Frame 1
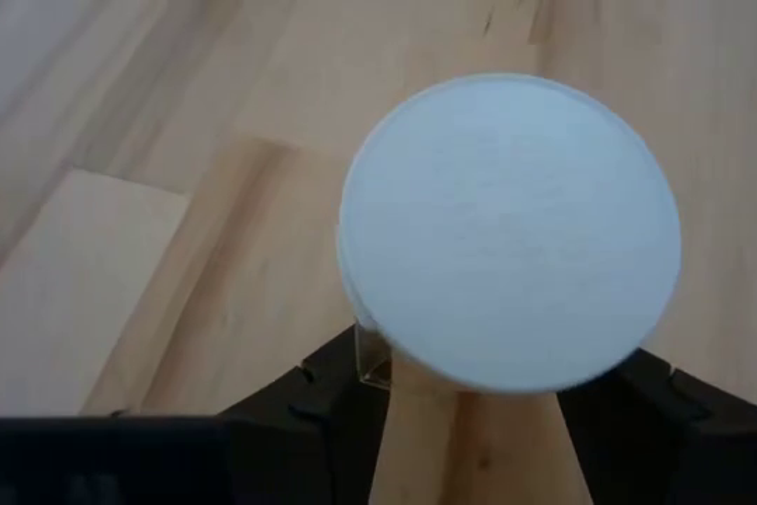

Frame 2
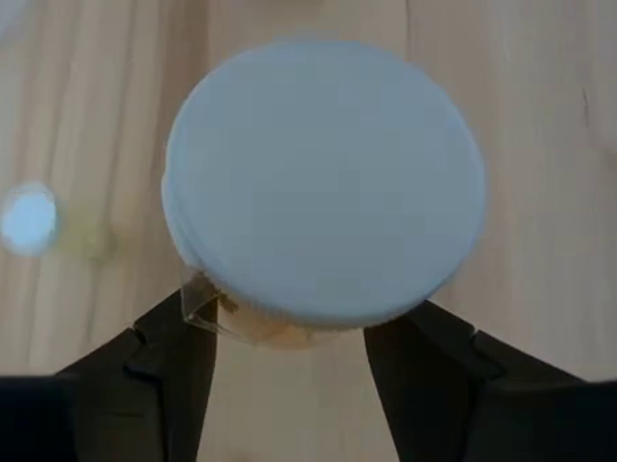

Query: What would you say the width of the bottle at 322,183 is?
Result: About 0.047 m.
